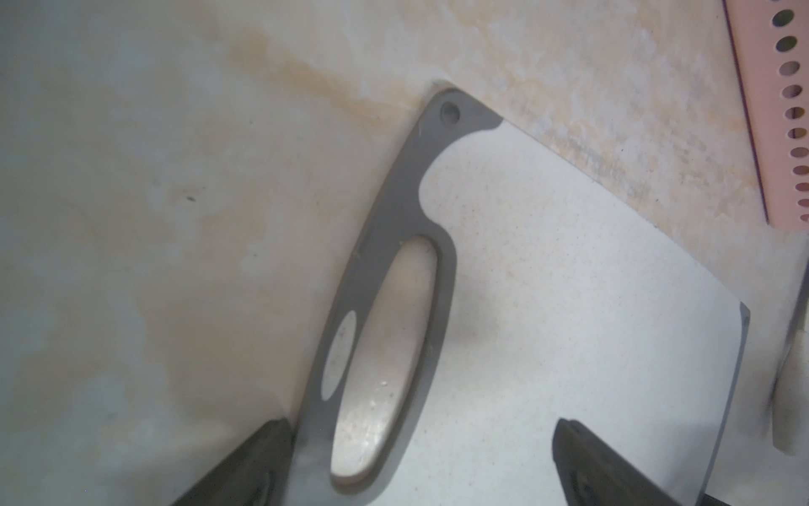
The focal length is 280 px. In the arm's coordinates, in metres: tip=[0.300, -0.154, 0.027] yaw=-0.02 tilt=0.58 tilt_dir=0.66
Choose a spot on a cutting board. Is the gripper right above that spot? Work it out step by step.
Cutting board: at (582, 324)
Going straight down, the gripper lands at: (398, 404)
Gap right in the image ≈ 0.102 m
Gap up in the image ≈ 0.015 m
Image right, in the arm's axes = (cos(yaw), sin(yaw)) = (cos(-0.02), sin(-0.02)) = (1.000, -0.020)
Image up, in the arm's axes = (-sin(yaw), cos(yaw)) = (0.020, 1.000)
Move = gap right * image right + gap up * image up = 0.102 * (1.000, -0.020) + 0.015 * (0.020, 1.000) = (0.102, 0.013) m
Goal = tip + move = (0.300, -0.154) + (0.102, 0.013) = (0.402, -0.141) m
Distance to move = sqrt(0.102^2 + 0.013^2) = 0.103 m
Lined up (within 0.02 m)? 0.103 >= 0.02, so no
